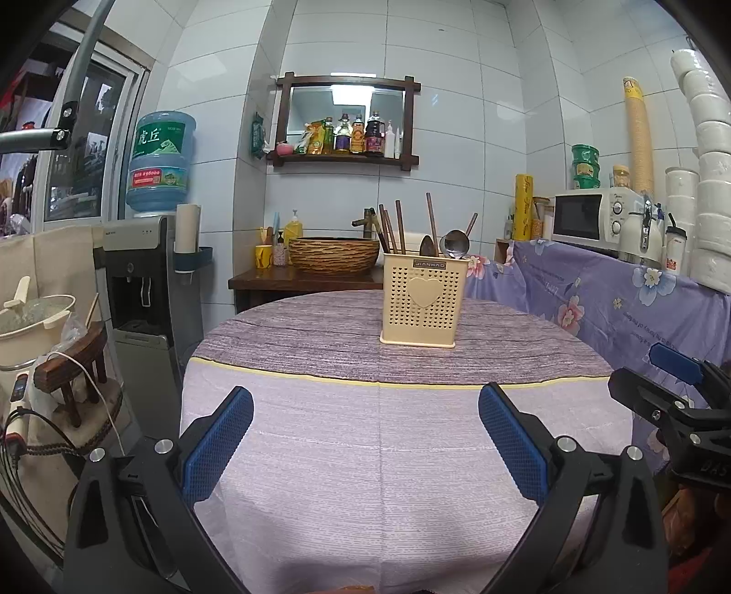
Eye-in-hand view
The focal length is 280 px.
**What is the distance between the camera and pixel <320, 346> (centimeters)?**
45.6 cm.

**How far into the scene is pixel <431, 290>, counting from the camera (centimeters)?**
44.5 cm.

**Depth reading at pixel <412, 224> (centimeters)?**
141.4 cm.

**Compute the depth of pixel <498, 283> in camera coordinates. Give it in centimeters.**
99.9 cm.

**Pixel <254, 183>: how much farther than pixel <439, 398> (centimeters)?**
82.7 cm.

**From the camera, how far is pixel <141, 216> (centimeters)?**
72.8 cm.

